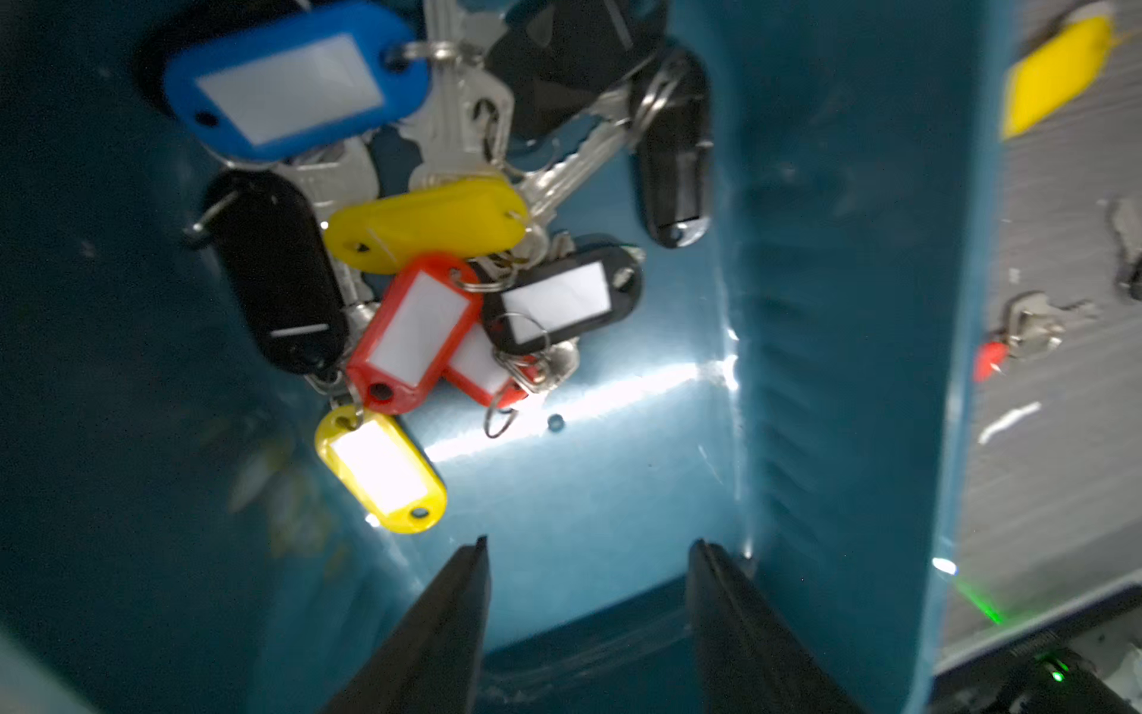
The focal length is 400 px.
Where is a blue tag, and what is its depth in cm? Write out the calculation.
Location: (283, 87)
Opposite edges: (182, 121), (386, 54)
Apparent span = sqrt((386 - 182)^2 + (121 - 54)^2) = 215 px
Physical span ≈ 4.1 cm
Depth = focal length * physical span / apparent span = 400 * 4.1 / 215 = 7.6 cm
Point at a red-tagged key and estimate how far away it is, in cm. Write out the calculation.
Location: (426, 316)
Opposite edges: (364, 403), (463, 262)
Apparent span = sqrt((463 - 364)^2 + (403 - 262)^2) = 172 px
Physical span ≈ 4.6 cm
Depth = focal length * physical span / apparent span = 400 * 4.6 / 172 = 10.7 cm
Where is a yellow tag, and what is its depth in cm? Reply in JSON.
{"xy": [1048, 78], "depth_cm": 12.9}
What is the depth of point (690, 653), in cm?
16.6
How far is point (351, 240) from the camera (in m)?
0.096
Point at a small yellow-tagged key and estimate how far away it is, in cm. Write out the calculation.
Location: (370, 454)
Opposite edges: (332, 410), (433, 525)
Apparent span = sqrt((433 - 332)^2 + (525 - 410)^2) = 153 px
Physical span ≈ 4.7 cm
Depth = focal length * physical span / apparent span = 400 * 4.7 / 153 = 12.3 cm
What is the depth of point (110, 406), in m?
0.074
